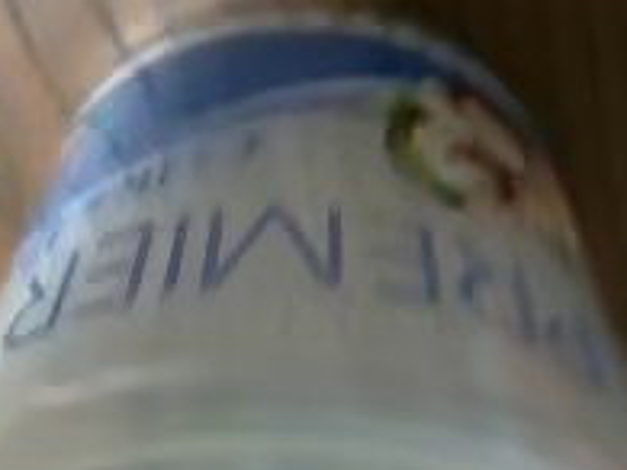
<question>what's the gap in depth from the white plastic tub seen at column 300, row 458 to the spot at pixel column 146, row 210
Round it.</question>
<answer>Estimated 3 centimetres.</answer>
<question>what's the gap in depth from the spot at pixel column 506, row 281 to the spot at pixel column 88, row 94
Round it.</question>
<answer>Estimated 5 centimetres.</answer>
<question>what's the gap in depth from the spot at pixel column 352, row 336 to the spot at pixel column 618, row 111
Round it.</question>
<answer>Estimated 6 centimetres.</answer>
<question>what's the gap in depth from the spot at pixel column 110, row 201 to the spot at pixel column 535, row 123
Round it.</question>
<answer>Estimated 3 centimetres.</answer>
